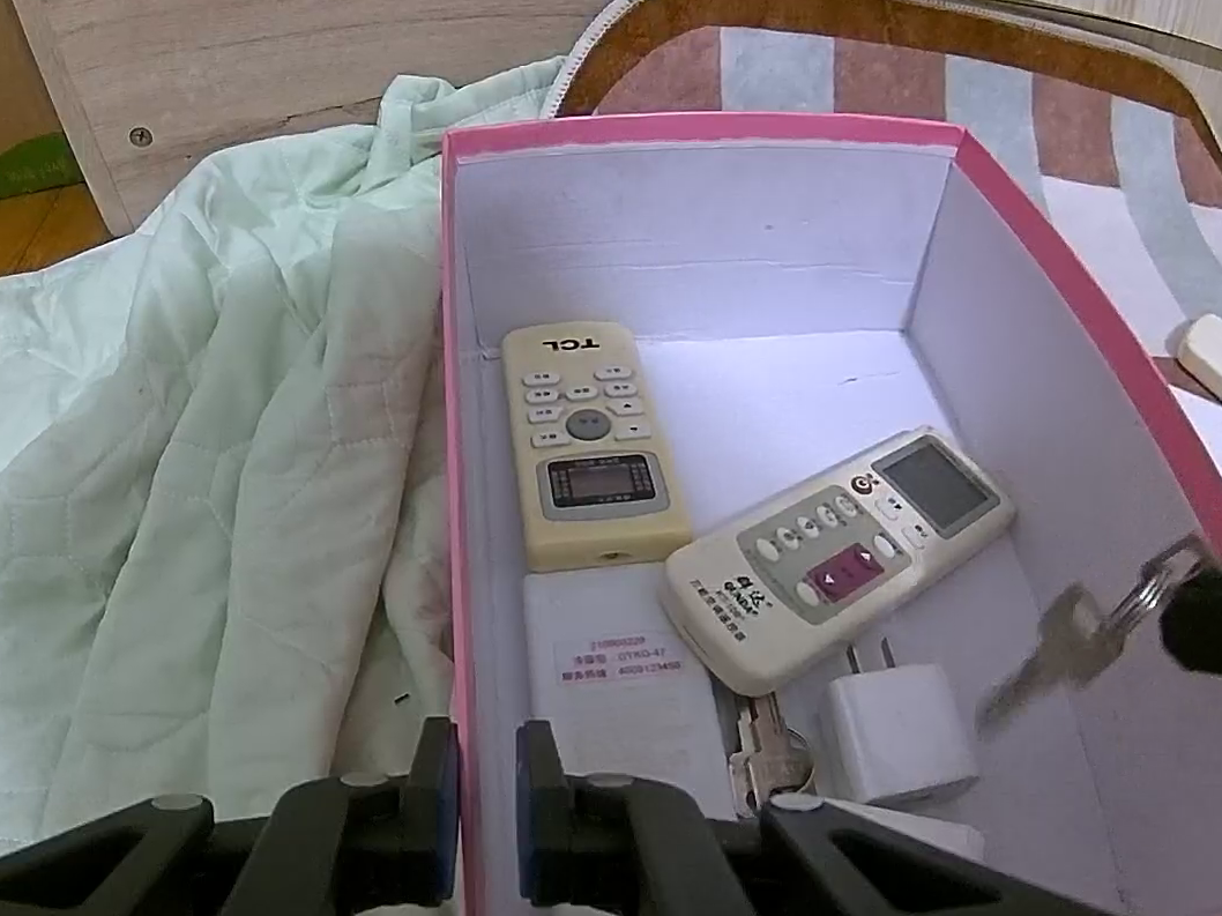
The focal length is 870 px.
Left/right direction to push the cream TCL remote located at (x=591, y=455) to the pink box located at (x=822, y=283): right.
Looking at the image, the pink box located at (x=822, y=283) is positioned relative to the cream TCL remote in this vertical direction: up.
